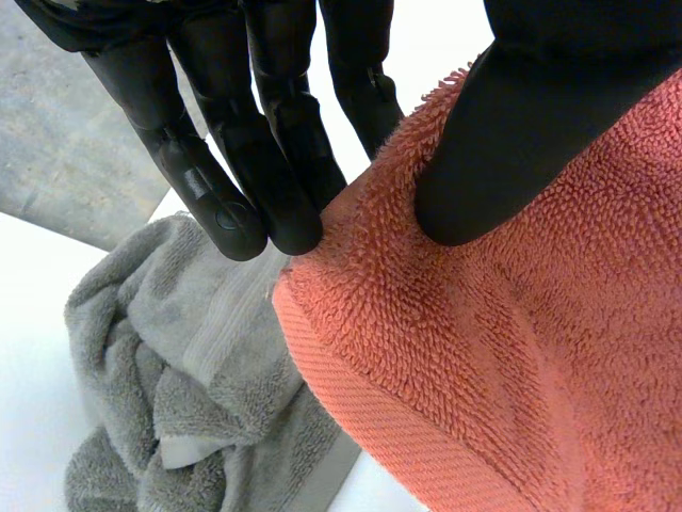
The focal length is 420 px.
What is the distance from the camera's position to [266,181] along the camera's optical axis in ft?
0.386

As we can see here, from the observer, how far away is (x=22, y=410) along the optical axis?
0.371 meters

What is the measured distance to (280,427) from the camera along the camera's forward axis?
0.256 m

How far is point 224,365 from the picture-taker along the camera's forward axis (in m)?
0.280

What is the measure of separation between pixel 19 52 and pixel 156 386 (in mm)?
417

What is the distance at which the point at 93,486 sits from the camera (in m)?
0.283

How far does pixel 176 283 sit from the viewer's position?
0.331 meters

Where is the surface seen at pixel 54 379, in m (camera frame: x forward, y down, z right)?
(0.389, 0.112, -0.269)

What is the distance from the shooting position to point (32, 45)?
46.0 cm

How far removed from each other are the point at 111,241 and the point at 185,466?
0.450 m

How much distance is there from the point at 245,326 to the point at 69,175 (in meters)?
0.414

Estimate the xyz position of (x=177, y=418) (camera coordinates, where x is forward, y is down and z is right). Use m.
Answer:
(0.276, 0.106, -0.109)

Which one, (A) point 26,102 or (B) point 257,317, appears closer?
(B) point 257,317

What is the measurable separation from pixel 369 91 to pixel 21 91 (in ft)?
1.722

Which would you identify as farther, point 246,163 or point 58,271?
point 58,271

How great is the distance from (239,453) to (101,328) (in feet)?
0.565

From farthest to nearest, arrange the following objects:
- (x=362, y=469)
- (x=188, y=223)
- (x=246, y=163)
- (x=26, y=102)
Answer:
(x=26, y=102) → (x=188, y=223) → (x=362, y=469) → (x=246, y=163)

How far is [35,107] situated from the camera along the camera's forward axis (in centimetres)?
49.0

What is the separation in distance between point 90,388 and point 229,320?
4.70 inches

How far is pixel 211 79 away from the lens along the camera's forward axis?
11.5 cm

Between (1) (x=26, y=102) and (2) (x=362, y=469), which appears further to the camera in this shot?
(1) (x=26, y=102)

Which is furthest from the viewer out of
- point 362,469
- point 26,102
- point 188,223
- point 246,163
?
point 26,102

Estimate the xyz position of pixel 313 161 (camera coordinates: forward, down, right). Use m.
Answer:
(0.134, -0.031, -0.009)
